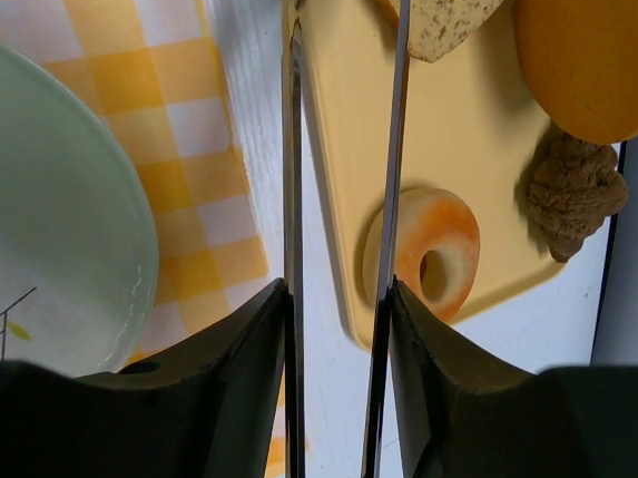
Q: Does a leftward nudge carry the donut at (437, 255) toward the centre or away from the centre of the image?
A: Toward the centre
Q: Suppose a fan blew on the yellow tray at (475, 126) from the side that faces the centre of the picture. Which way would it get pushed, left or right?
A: Right
